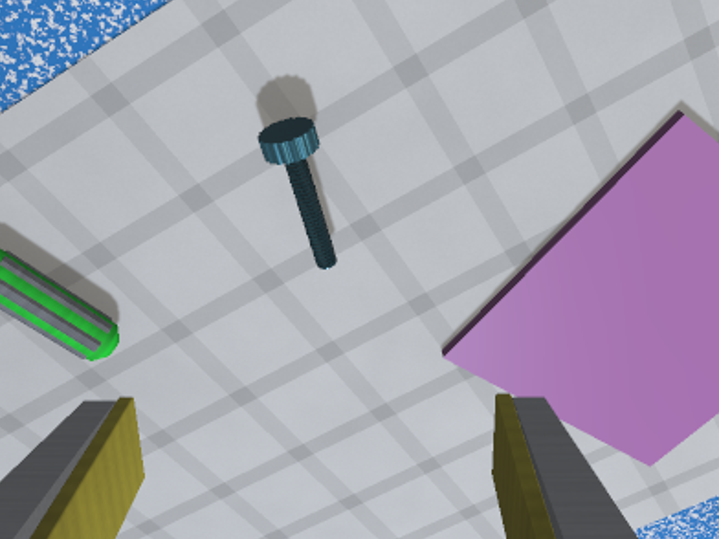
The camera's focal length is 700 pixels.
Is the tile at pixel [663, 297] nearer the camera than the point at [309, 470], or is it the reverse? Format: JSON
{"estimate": "tile at pixel [663, 297]"}

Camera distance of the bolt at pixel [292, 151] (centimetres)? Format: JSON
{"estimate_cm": 16.6}

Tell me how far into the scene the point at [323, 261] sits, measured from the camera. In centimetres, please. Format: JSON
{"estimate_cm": 19.0}

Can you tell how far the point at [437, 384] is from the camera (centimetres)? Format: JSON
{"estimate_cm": 23.4}

